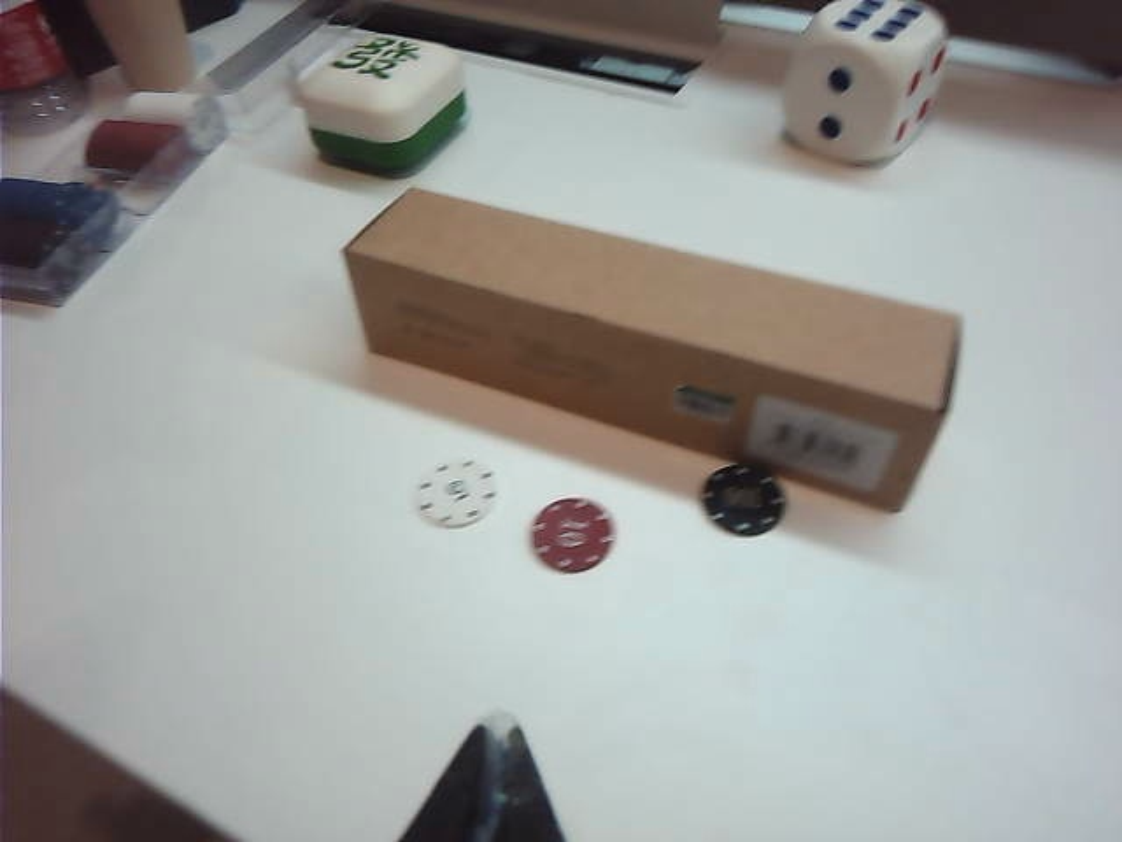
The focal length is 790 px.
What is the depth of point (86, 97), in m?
0.650
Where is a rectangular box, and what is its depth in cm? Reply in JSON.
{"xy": [816, 381], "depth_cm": 33.4}
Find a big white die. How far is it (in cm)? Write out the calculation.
Pixel: (866, 62)
Edge pixels: (794, 55), (933, 98)
Apparent size = √((933 - 794)² + (98 - 55)²) = 145 px
True size ≈ 10.1 cm
Depth = focal length × true size / apparent size = 790 × 10.1 / 145 = 55.0 cm
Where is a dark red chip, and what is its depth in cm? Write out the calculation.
Pixel: (570, 534)
Edge pixels: (532, 535), (614, 535)
Apparent size = 614 - 532 = 82 px
True size ≈ 3.8 cm
Depth = focal length × true size / apparent size = 790 × 3.8 / 82 = 36.6 cm
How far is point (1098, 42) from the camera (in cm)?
58.5
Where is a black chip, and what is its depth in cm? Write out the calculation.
Pixel: (742, 495)
Edge pixels: (703, 500), (784, 500)
Apparent size = 784 - 703 = 81 px
True size ≈ 3.7 cm
Depth = focal length × true size / apparent size = 790 × 3.7 / 81 = 36.1 cm
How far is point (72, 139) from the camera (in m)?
0.616
